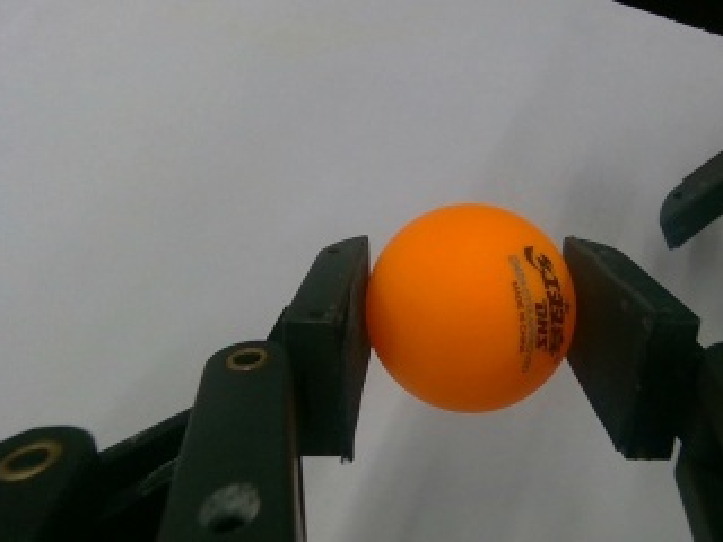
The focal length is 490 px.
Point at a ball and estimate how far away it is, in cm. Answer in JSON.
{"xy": [471, 321], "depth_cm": 7.8}
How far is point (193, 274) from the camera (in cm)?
18.4
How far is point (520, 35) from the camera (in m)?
0.282
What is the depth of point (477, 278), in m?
0.078
